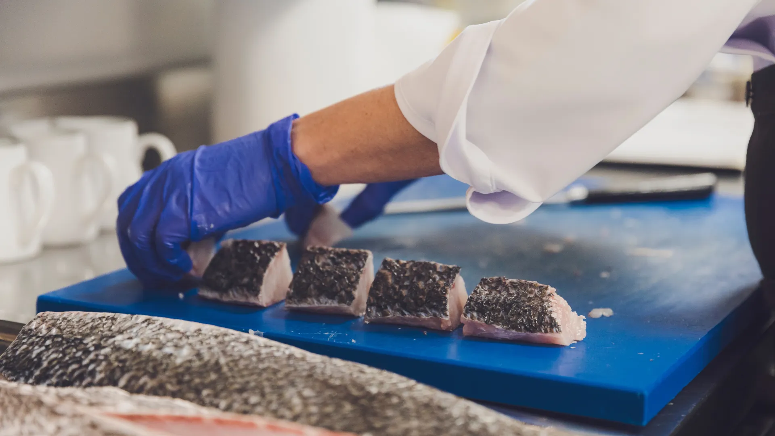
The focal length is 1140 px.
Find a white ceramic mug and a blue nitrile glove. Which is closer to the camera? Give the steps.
White ceramic mug: pixel (69, 180), depth ≈ 105.7 cm
Blue nitrile glove: pixel (209, 198), depth ≈ 88.5 cm
Comparison: 88.5 < 105.7
Closer: blue nitrile glove
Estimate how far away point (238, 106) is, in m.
1.221
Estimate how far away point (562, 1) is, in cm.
78.0
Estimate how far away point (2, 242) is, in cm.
100.0
